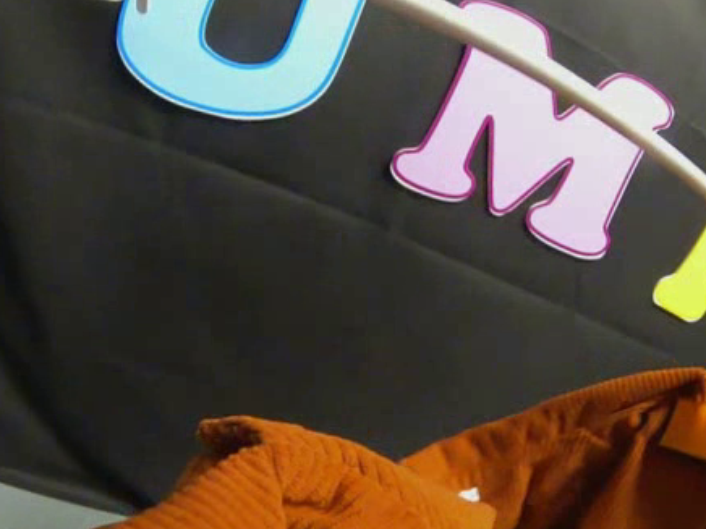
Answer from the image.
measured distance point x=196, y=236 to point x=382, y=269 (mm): 245
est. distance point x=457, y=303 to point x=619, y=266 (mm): 244
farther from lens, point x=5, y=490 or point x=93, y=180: point x=5, y=490
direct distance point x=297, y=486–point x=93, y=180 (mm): 619
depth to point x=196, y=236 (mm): 643
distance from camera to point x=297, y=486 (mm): 103
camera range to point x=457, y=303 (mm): 690
